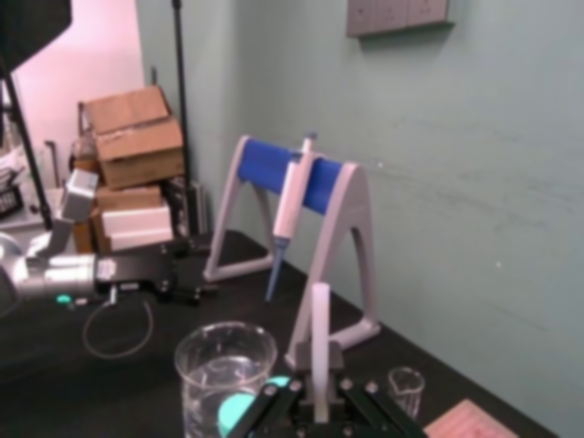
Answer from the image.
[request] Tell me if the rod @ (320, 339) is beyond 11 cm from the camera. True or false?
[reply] true
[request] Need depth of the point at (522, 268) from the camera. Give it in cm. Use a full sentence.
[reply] The point at (522, 268) is at a depth of 64.8 cm.
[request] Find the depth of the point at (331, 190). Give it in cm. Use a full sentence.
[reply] The photo places the point at (331, 190) at a depth of 46.5 cm.
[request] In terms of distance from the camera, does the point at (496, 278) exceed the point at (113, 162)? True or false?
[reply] false
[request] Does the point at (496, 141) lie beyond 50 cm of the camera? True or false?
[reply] true
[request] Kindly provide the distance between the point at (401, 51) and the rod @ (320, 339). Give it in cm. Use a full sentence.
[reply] The straight-line distance between the point at (401, 51) and the rod @ (320, 339) is 78.4 cm.
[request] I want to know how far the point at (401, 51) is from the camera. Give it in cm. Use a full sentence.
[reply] The camera depth at the point at (401, 51) is 77.3 cm.
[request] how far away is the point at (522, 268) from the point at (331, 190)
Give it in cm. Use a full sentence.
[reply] The estimated distance from the point at (522, 268) to the point at (331, 190) is 42.8 cm.
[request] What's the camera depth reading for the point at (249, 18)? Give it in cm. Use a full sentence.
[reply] The point at (249, 18) appears at a camera distance of 121.7 cm.
